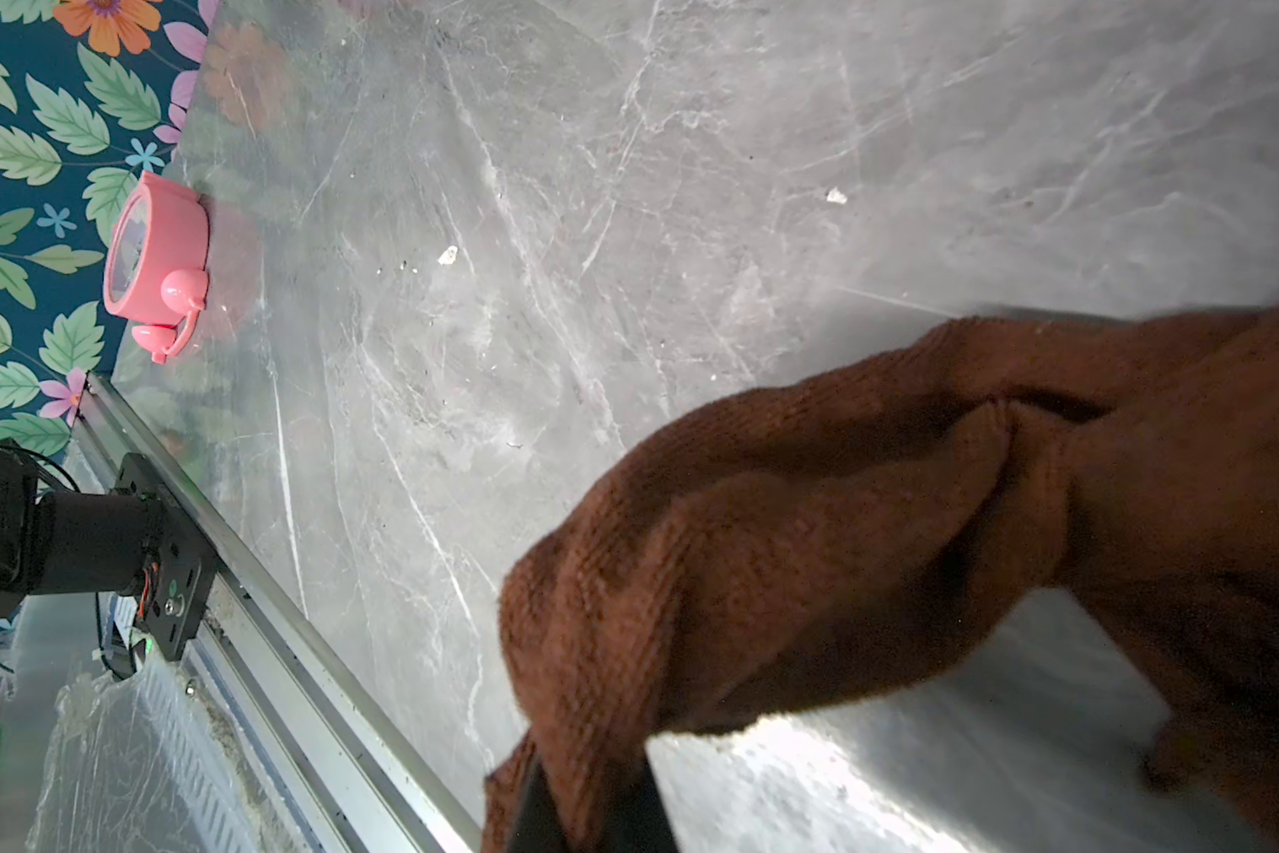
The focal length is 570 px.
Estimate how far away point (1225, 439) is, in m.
0.092
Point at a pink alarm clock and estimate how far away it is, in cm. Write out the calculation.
Pixel: (153, 288)
Opposite edges: (140, 345), (180, 185)
Size in the image = sqrt((180 - 140)^2 + (345 - 185)^2) = 165 px
Real size ≈ 13.2 cm
Depth = focal length * real size / size in the image = 570 * 13.2 / 165 = 45.6 cm
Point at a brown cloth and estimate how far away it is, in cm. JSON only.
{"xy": [1210, 445], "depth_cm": 9.3}
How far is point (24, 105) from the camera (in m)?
0.557
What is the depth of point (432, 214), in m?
0.287
